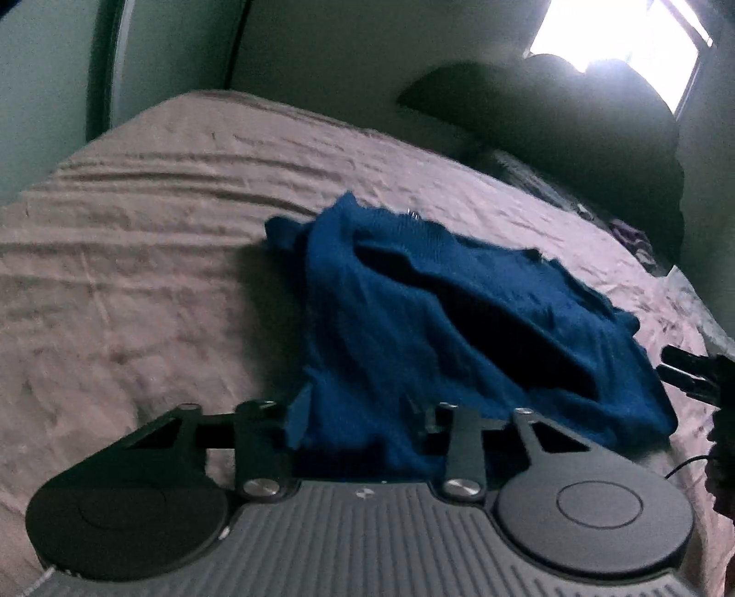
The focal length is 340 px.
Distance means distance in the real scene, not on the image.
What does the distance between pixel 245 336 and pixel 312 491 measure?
142mm

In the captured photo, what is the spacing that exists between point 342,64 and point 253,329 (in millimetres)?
1381

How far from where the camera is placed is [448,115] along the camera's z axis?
1267mm

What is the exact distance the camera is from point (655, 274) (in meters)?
0.927

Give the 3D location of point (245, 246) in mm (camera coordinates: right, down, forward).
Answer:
(-88, -47, 243)

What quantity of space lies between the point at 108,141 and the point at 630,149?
202.0cm

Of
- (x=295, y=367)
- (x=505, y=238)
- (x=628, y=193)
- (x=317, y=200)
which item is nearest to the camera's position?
(x=295, y=367)

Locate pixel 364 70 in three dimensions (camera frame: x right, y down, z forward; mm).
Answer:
(3, -976, 1154)

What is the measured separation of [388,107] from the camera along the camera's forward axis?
1.261m

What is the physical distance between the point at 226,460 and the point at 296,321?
100mm

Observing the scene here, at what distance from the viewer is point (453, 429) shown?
0.280ft

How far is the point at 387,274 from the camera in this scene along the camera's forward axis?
23.8 centimetres

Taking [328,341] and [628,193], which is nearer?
[328,341]

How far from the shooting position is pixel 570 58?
1.024 m

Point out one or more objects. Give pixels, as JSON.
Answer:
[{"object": "blue garment", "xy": [460, 321]}]

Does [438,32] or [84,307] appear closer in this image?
[84,307]

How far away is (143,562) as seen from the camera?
0.114ft

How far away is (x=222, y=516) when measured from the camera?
0.050 metres
